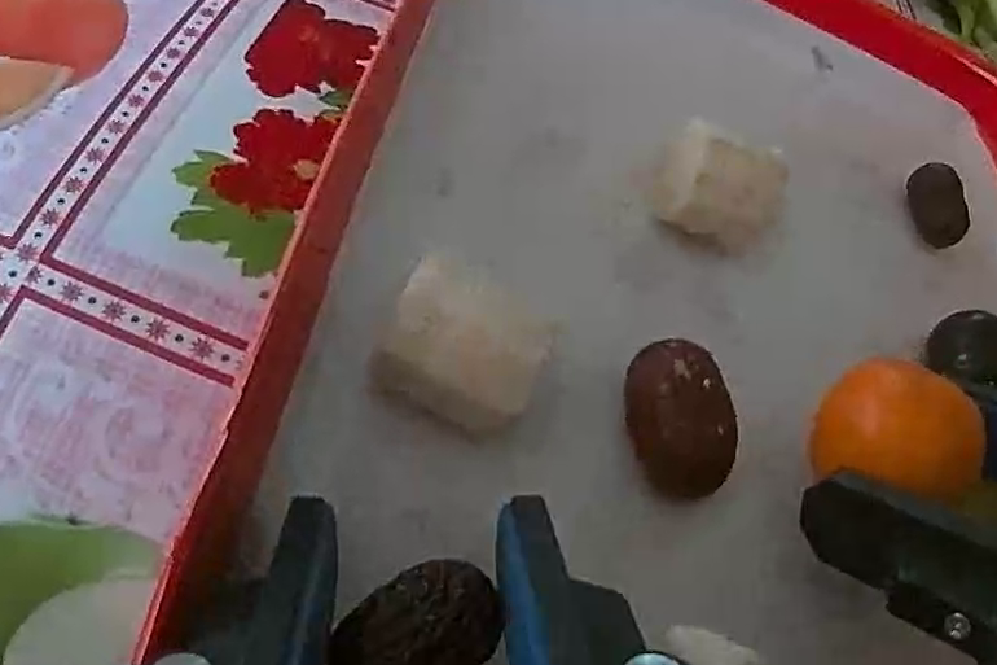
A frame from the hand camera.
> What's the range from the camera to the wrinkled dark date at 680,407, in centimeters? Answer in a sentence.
Measured from the camera, the wrinkled dark date at 680,407 is 13.2 centimeters away.
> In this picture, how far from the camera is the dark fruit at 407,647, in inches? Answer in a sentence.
Looking through the camera, the dark fruit at 407,647 is about 4.1 inches away.
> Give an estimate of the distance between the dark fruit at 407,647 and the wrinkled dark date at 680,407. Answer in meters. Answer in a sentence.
As the crow flies, the dark fruit at 407,647 to the wrinkled dark date at 680,407 is 0.063 meters.
